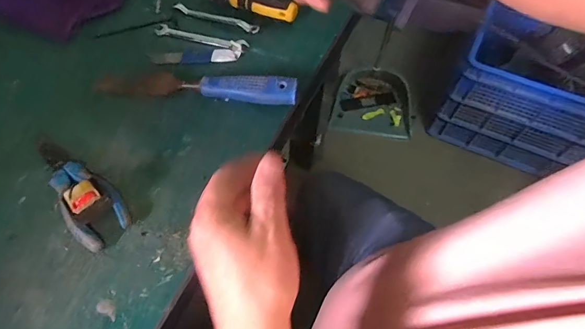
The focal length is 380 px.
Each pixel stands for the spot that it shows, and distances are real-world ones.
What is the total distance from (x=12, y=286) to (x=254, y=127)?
0.893 feet

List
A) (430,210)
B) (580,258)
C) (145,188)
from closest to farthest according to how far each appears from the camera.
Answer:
(580,258) < (145,188) < (430,210)

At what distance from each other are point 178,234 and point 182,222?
0.039ft

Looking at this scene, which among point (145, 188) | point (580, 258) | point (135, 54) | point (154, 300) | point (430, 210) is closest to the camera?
point (580, 258)

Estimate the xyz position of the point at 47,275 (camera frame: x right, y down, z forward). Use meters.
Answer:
(-0.222, 0.100, 0.321)

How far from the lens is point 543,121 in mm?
1163

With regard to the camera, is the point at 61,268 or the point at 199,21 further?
the point at 199,21

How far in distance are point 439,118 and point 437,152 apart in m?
0.117

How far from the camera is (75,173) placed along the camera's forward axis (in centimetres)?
35.9

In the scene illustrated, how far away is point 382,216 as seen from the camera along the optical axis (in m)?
0.603

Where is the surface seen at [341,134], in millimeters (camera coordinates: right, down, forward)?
(165, -103, 1365)

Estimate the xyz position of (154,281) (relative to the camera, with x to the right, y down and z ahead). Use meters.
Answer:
(-0.124, 0.105, 0.326)

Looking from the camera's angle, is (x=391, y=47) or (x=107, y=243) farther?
(x=391, y=47)

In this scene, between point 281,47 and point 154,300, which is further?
point 281,47

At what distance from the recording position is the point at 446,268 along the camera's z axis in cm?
29.9

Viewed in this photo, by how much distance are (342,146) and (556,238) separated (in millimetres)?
1093

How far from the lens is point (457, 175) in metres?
1.284

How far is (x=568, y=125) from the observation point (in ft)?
3.738

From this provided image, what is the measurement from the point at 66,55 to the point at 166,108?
148mm

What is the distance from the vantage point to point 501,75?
1104 mm

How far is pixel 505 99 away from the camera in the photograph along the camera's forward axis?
3.772 feet

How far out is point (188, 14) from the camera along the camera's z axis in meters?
0.492

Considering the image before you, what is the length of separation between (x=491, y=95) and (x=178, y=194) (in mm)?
1066
